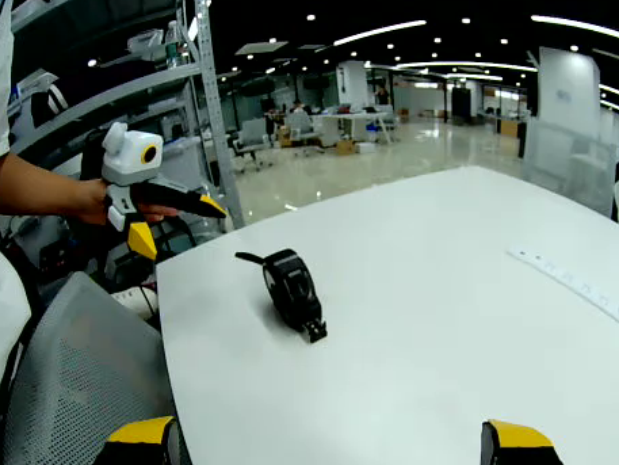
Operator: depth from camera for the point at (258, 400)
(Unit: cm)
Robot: That's 25.1 centimeters.
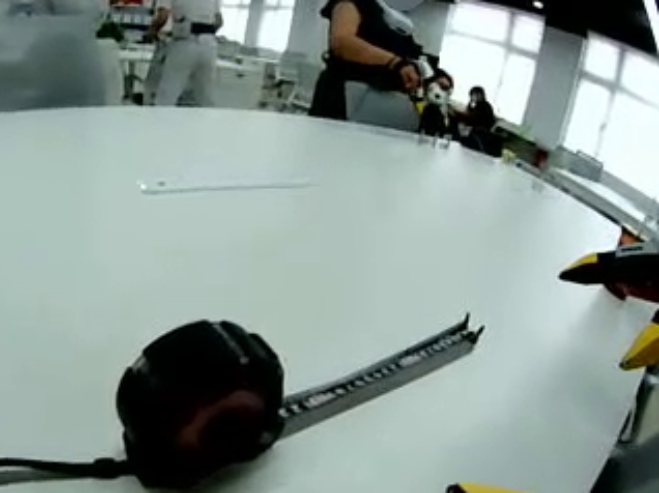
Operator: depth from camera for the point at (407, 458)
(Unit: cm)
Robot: That's 27.0 centimeters.
